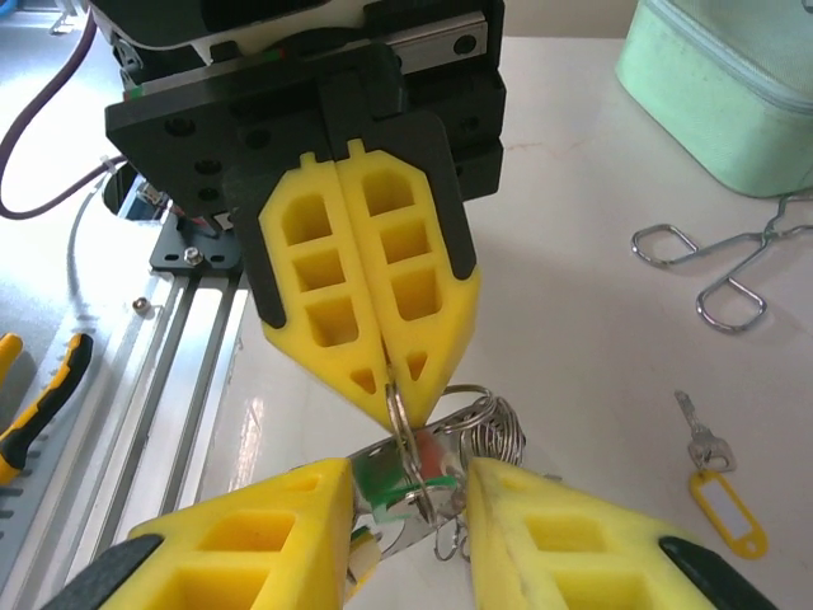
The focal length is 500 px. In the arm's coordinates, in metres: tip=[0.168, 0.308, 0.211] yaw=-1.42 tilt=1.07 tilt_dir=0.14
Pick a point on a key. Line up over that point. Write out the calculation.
Key: pixel (709, 451)
Going straight down, the gripper lands at: (410, 494)
Gap right in the picture ~ 0.184 m
Gap up in the picture ~ 0.072 m
Picture right, in the arm's axes = (cos(yaw), sin(yaw)) = (cos(-1.42), sin(-1.42)) = (0.150, -0.989)
Picture up, in the arm's axes = (-sin(yaw), cos(yaw)) = (0.989, 0.150)
Move = gap right * picture right + gap up * picture up = 0.184 * (0.150, -0.989) + 0.072 * (0.989, 0.150) = (0.099, -0.171) m
Target = tip + move = (0.168, 0.308) + (0.099, -0.171) = (0.267, 0.137) m
Distance to move = sqrt(0.099**2 + (-0.171)**2) = 0.198 m
Already lined up (within 0.02 m)? 0.198 >= 0.02, so no
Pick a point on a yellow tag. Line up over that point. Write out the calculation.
Yellow tag: pixel (743, 534)
Going straight down, the gripper lands at: (410, 494)
Gap right in the picture ~ 0.187 m
Gap up in the picture ~ 0.026 m, ignoring height (the point only appears below the landing spot because of the viewpoint)
Picture right, in the arm's axes = (cos(yaw), sin(yaw)) = (cos(-1.42), sin(-1.42)) = (0.150, -0.989)
Picture up, in the arm's axes = (-sin(yaw), cos(yaw)) = (0.989, 0.150)
Move = gap right * picture right + gap up * picture up = 0.187 * (0.150, -0.989) + 0.026 * (0.989, 0.150) = (0.054, -0.181) m
Target = tip + move = (0.168, 0.308) + (0.054, -0.181) = (0.222, 0.127) m
Distance to move = sqrt(0.054**2 + (-0.181)**2) = 0.189 m
Already lined up (within 0.02 m)? 0.189 >= 0.02, so no
